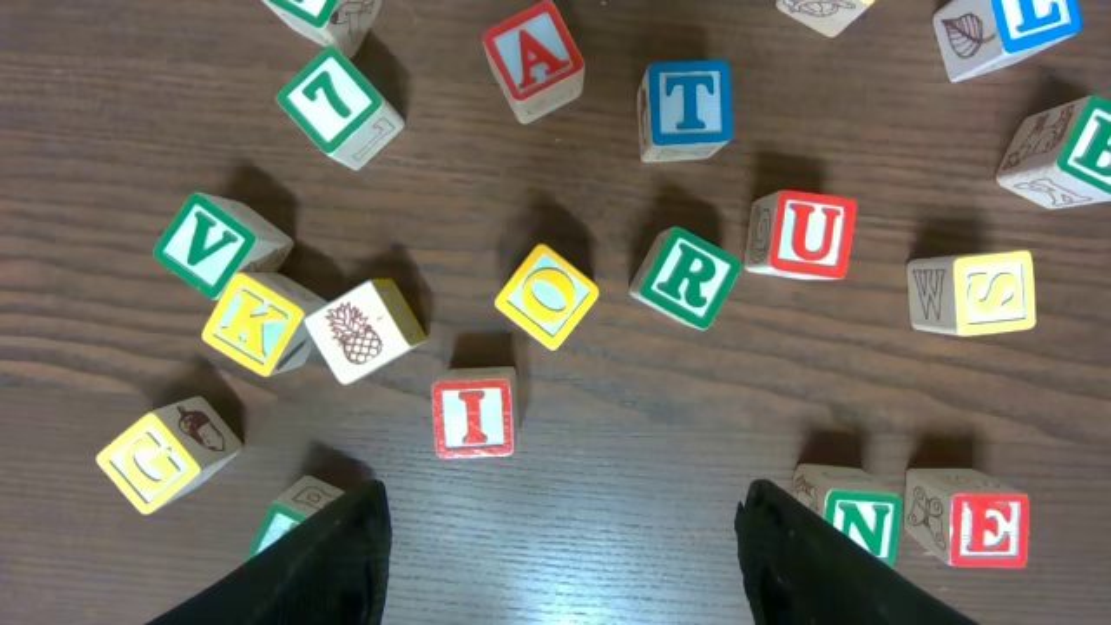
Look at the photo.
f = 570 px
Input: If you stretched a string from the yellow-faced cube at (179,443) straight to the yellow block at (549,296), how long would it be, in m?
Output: approx 0.152 m
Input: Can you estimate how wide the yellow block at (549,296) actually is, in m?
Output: Probably around 0.030 m.
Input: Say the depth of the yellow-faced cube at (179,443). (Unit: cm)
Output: Depth: 21.4 cm.
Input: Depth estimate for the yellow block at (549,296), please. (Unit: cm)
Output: Looks like 21.1 cm.
